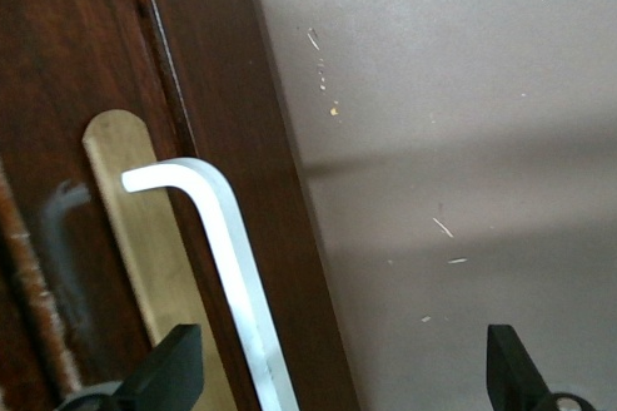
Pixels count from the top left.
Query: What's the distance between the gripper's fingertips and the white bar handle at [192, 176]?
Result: 7.5cm
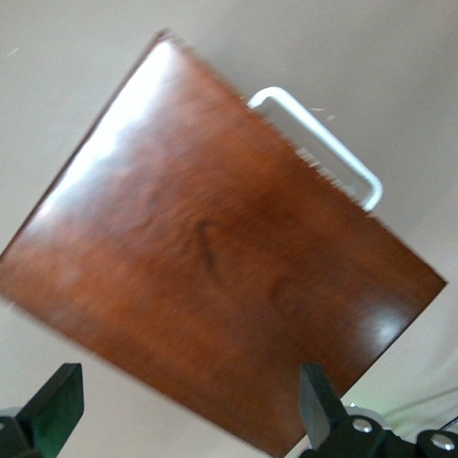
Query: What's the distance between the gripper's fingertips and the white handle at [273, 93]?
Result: 27.5cm
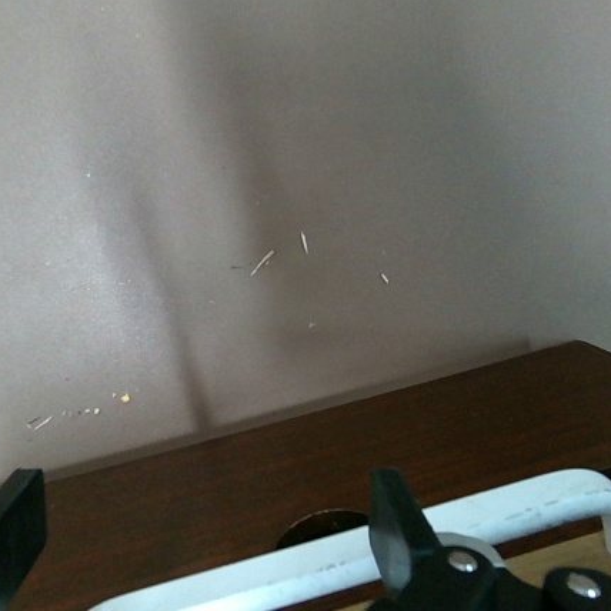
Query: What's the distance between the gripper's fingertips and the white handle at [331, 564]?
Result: 4.2cm
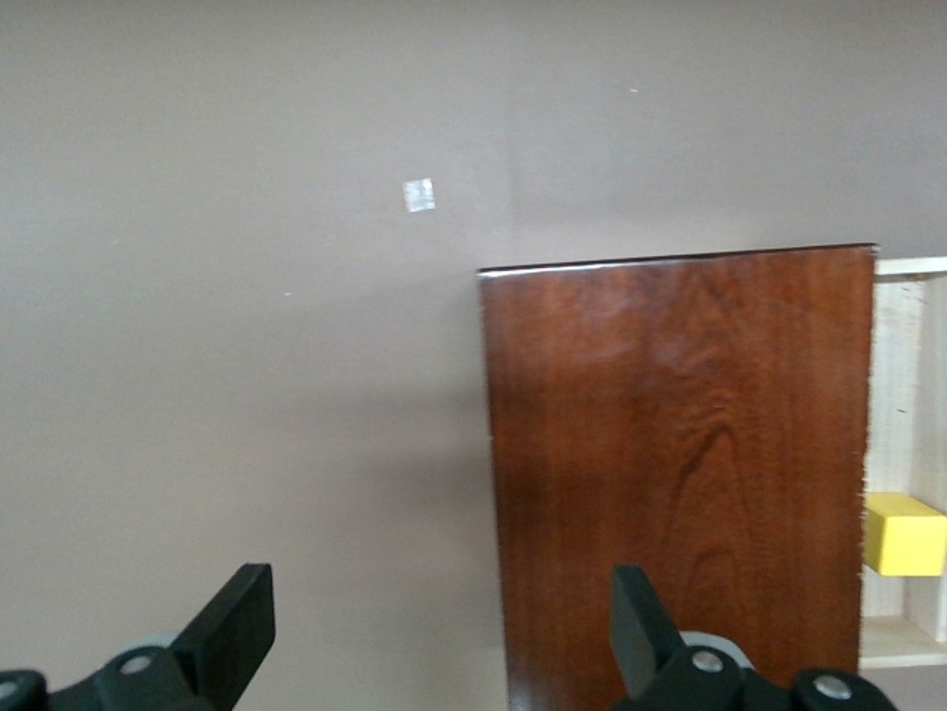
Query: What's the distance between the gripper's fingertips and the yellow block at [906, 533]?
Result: 44.0cm
